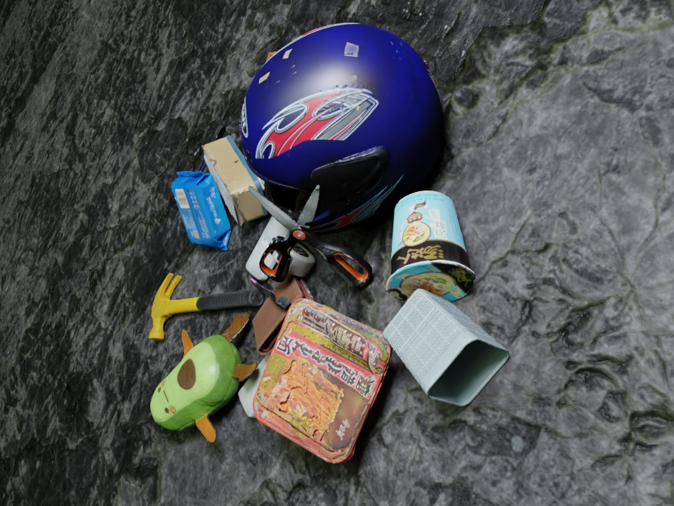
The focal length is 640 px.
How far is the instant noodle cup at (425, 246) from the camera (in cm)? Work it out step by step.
Opposite edges: (434, 191), (434, 294)
True size ≈ 13.3 cm
Apparent size = 294 − 191 = 103 px
Distance = focal length × true size / apparent size = 640 × 13.3 / 103 = 82.6 cm
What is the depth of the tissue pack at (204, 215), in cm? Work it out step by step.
Opposite edges: (190, 170), (216, 249)
True size ≈ 15.3 cm
Apparent size = √((216 − 190)² + (249 − 170)²) = 83 px
Distance = focal length × true size / apparent size = 640 × 15.3 / 83 = 118.0 cm
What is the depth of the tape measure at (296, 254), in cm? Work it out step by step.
Opposite edges: (267, 248), (315, 264)
True size ≈ 8.0 cm
Apparent size = √((315 − 267)² + (264 − 248)²) = 51 px
Distance = focal length × true size / apparent size = 640 × 8.0 / 51 = 100.4 cm
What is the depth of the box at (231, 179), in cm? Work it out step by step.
Opposite edges: (217, 139), (256, 219)
True size ≈ 15.9 cm
Apparent size = √((256 − 217)² + (219 − 139)²) = 89 px
Distance = focal length × true size / apparent size = 640 × 15.9 / 89 = 114.3 cm
